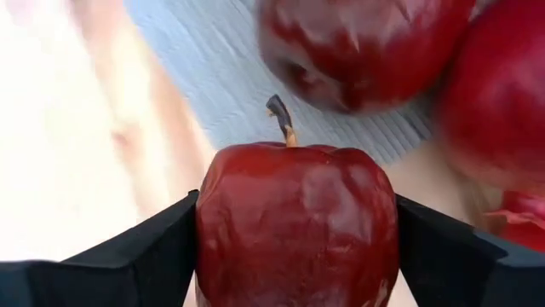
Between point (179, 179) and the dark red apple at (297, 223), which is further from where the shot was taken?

point (179, 179)

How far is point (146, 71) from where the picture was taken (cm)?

~16.9 centimetres

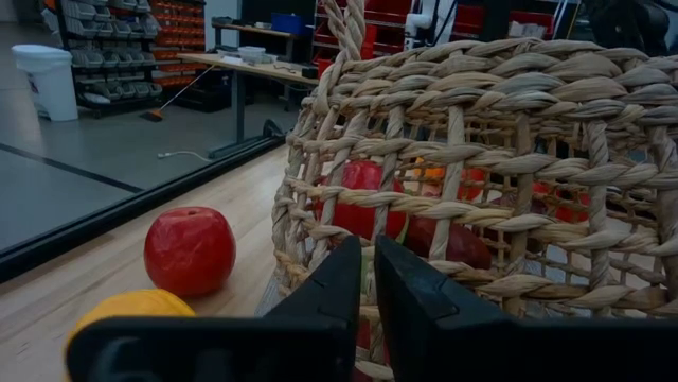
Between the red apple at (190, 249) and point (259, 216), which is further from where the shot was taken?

point (259, 216)

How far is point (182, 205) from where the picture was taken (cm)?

~47.3 centimetres

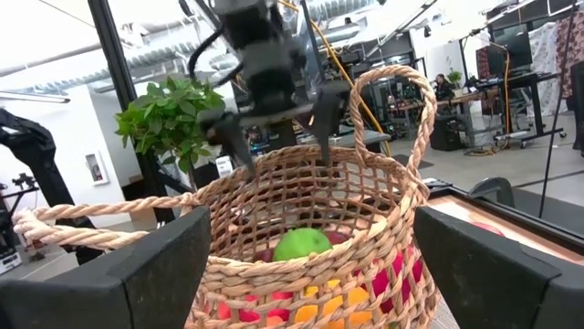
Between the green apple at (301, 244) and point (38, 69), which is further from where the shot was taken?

point (38, 69)

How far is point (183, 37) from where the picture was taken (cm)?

~466.2 centimetres

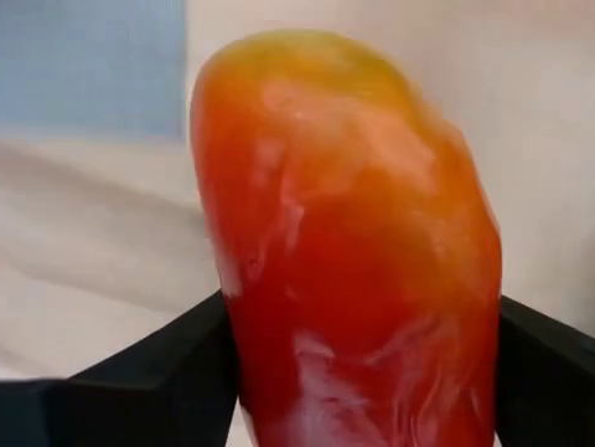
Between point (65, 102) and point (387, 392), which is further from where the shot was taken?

point (65, 102)

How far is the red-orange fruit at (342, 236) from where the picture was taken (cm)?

~6.7 centimetres

